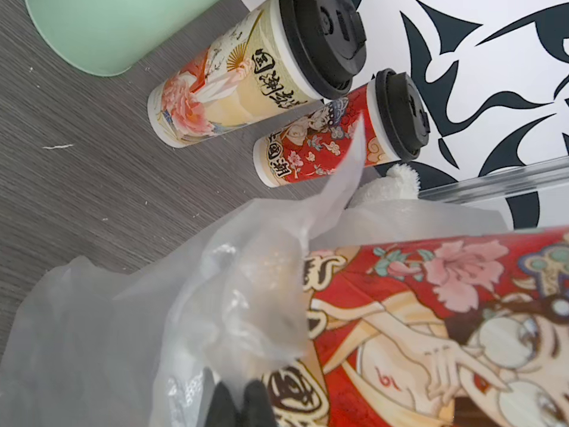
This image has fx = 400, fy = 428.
closest to cam between the spot at (x=201, y=394) and the spot at (x=7, y=258)?
=> The spot at (x=201, y=394)
Now determine: the spot at (x=460, y=53) or the spot at (x=92, y=246), which is farther from the camera?
=> The spot at (x=460, y=53)
Which of the spot at (x=550, y=102) and the spot at (x=338, y=15) is at the front, depth-wise?
=> The spot at (x=338, y=15)
How far does the spot at (x=510, y=188) lie from the point of view of this shot in inches?
=> 33.5 inches
How far does the spot at (x=7, y=258) sit from the spot at (x=510, y=188) in inches?
=> 34.3 inches
